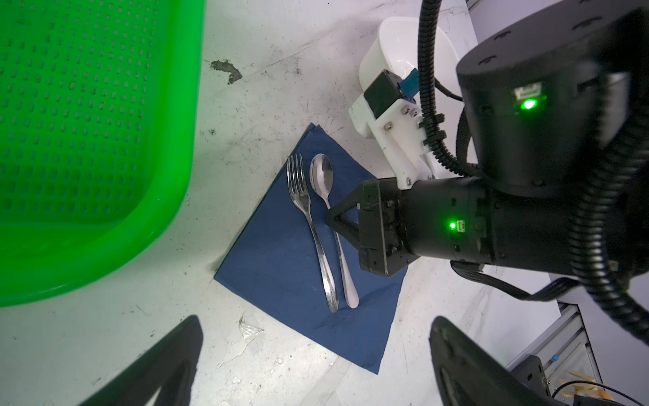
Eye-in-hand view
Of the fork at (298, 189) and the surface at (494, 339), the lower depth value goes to the fork at (298, 189).
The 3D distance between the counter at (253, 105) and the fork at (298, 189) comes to 10.4 centimetres.
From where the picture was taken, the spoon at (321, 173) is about 26.4 centimetres away.
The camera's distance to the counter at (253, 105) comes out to 26.1 centimetres.
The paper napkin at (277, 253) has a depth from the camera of 23.6 centimetres.
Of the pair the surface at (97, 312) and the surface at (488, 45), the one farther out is the surface at (97, 312).
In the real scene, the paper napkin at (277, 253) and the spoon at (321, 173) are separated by 9.6 centimetres, point to point.
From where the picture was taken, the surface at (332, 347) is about 24.2 centimetres away.
